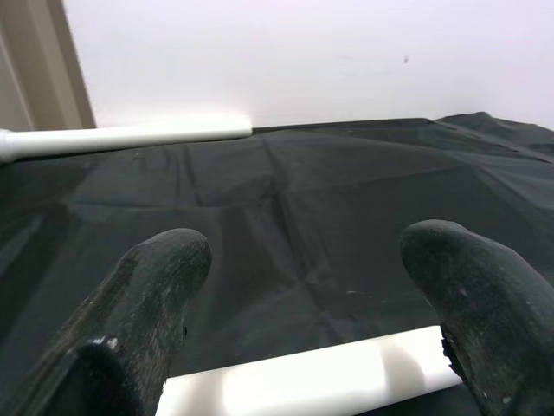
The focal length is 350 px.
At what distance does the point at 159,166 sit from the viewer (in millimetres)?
455

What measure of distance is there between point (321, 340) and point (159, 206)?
22.6 cm

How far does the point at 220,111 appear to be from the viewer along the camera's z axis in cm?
55.2

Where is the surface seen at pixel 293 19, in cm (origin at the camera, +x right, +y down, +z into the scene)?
(2.5, -27.8, 52.5)

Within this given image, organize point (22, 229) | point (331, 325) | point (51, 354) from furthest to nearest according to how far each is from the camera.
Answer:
point (22, 229) → point (331, 325) → point (51, 354)

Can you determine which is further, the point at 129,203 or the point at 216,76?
the point at 216,76

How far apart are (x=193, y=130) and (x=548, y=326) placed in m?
0.542

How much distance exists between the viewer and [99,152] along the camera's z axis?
1.671 ft

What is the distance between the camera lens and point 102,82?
1.702ft

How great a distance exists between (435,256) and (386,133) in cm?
50.4

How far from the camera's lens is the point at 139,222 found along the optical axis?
0.333 m

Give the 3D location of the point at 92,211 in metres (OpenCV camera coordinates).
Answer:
(-0.182, 0.008, 0.342)

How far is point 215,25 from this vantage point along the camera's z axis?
1.676 ft

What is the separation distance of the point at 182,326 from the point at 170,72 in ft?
1.687

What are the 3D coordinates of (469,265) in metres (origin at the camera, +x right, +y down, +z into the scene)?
(0.041, 0.013, 0.075)

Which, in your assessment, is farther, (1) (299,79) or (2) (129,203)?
(1) (299,79)

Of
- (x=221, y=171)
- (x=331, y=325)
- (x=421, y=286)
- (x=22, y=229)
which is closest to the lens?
(x=421, y=286)

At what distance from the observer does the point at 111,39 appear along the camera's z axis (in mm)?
501

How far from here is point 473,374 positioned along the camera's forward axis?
72 mm

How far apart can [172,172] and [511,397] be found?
0.424m

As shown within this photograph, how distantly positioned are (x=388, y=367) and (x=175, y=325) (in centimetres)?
10.3

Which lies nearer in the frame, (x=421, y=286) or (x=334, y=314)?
(x=421, y=286)

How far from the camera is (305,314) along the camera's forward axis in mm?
235
